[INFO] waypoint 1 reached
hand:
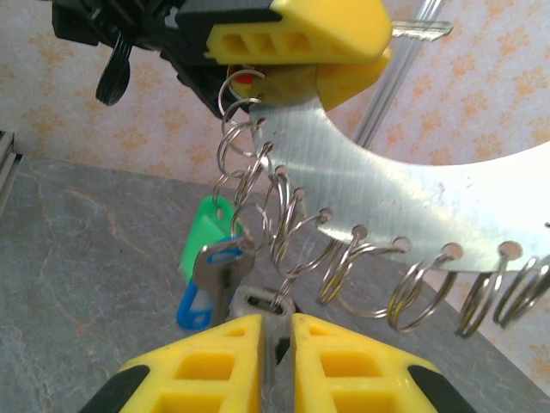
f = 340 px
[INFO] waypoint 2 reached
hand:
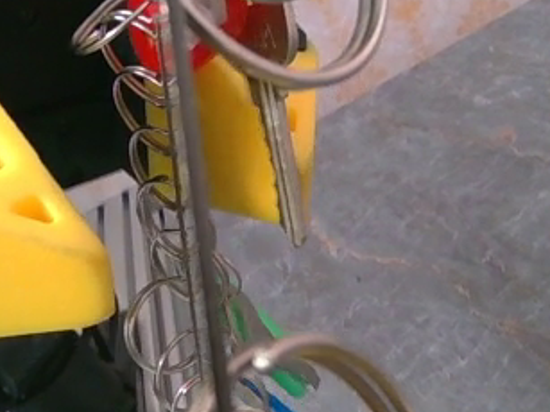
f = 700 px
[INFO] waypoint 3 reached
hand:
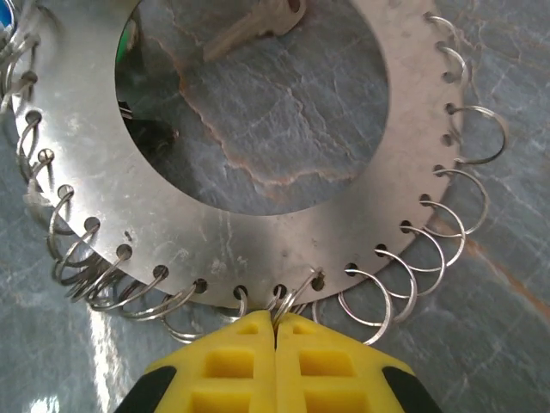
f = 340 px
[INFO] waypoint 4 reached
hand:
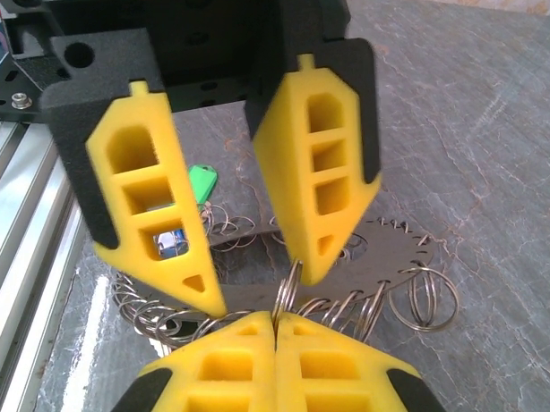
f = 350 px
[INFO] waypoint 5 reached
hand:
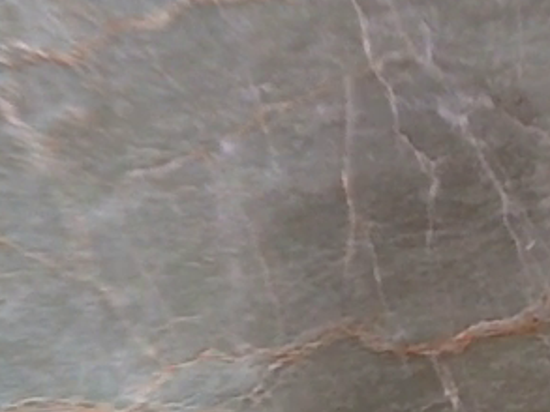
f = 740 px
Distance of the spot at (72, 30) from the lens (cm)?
11.3

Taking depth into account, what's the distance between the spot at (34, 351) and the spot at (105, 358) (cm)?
1.1

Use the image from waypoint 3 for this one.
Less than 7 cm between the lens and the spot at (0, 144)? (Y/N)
N

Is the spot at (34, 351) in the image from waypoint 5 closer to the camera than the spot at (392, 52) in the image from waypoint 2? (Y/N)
Y

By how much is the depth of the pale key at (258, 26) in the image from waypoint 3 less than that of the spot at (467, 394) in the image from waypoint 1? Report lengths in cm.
27.6

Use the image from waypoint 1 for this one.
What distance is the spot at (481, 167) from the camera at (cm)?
8.2

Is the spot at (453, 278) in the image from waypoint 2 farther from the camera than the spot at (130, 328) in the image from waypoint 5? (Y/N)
Y

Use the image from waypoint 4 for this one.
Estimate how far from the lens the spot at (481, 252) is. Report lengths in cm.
25.0

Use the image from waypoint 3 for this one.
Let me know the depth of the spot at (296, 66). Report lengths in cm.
14.7

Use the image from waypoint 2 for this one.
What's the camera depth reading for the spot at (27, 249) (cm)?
10.4

